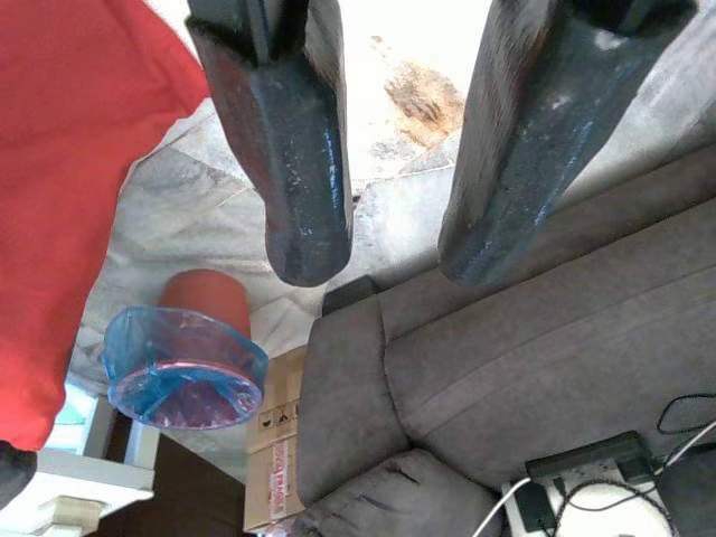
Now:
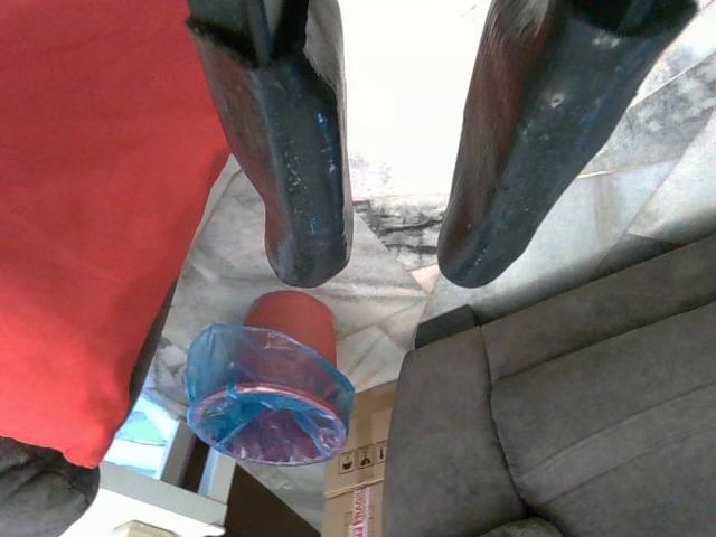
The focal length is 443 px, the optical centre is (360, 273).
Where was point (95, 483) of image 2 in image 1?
[35, 462]
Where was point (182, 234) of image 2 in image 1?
[97, 242]
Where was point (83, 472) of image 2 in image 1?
[24, 454]
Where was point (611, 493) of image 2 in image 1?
[471, 424]
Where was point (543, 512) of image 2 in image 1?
[422, 444]
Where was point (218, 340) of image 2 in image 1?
[135, 323]
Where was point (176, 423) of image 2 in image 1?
[94, 400]
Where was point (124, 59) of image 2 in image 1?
[24, 82]
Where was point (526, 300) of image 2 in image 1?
[417, 269]
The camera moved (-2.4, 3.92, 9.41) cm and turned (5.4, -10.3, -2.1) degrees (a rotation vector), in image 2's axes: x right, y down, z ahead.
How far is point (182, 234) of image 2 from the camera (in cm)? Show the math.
Same point in image 1: (97, 242)
Lens distortion: small
Without the rotation = (97, 242) rotated by (-5.4, 10.3, 2.1) degrees = (196, 277)
Disparity in y = 277 − 234 = 43 px
Pixels from centre = 277 − 273 = 4 px
Depth = (focal length × move down − pixels from centre × move ahead) ÷ disparity = (443 × 3.92 − 4 × 9.41) ÷ 43 = (1736.56 − 37.64) ÷ 43 = 1698.92 ÷ 43 = 39.5 cm
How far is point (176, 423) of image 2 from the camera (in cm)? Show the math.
Same point in image 1: (94, 400)
Lens distortion: small
Without the rotation = (94, 400) rotated by (-5.4, 10.3, 2.1) degrees = (182, 425)
Disparity in x = 182 − 176 = 6 px, too small to triangulate
Depth by eye ≈ 126.9 cm
